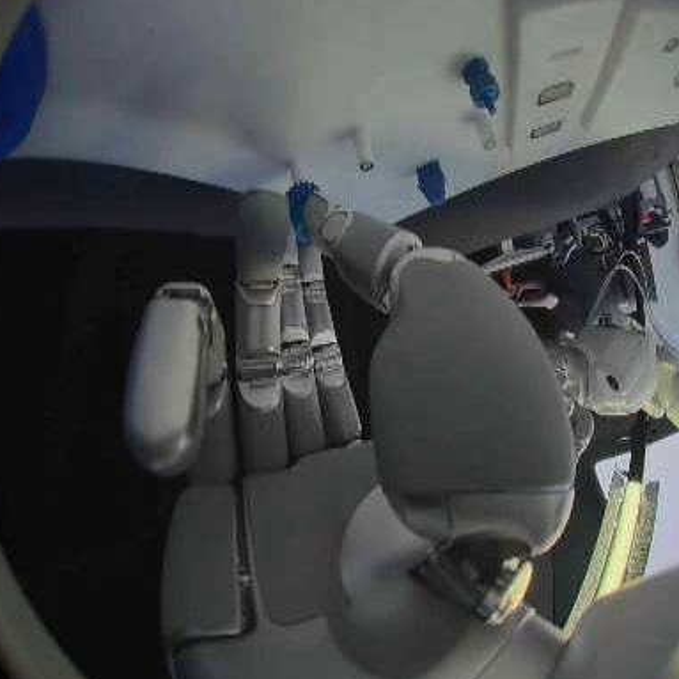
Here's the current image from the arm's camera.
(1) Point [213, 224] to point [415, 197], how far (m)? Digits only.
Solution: 0.178
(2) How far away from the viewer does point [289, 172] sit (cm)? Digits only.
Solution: 13.1
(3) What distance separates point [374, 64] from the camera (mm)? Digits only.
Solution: 71
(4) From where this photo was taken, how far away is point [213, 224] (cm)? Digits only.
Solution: 16.3
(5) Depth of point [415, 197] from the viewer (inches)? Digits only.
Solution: 7.9
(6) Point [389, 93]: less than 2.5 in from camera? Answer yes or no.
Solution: No
